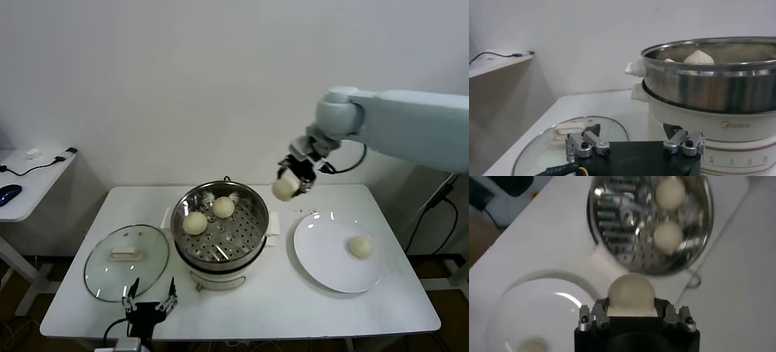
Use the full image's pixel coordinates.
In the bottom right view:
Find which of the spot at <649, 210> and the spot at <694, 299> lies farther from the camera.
the spot at <694, 299>
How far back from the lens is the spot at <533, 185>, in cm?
90.7 cm
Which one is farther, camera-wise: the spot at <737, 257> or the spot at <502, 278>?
the spot at <737, 257>
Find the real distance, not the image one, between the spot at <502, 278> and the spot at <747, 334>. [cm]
77.4 cm
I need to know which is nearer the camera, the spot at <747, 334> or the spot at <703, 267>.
the spot at <747, 334>
